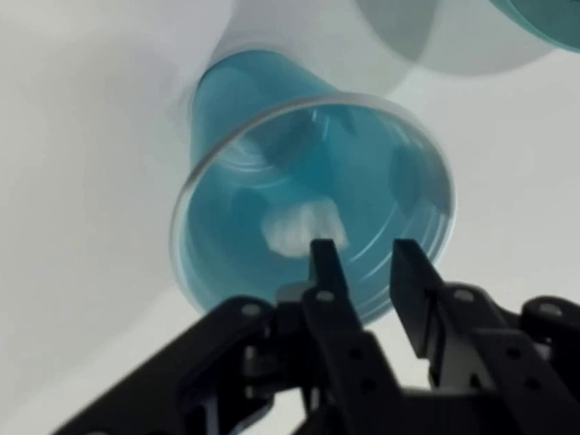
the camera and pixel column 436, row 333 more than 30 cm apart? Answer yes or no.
No.
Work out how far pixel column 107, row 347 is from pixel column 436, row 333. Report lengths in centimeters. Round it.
About 24 cm.
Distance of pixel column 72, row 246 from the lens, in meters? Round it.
About 0.27 m.
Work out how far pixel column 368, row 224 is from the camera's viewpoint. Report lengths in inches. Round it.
About 8 in.
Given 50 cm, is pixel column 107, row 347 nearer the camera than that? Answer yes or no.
Yes.
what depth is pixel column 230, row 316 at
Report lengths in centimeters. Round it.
About 12 cm.
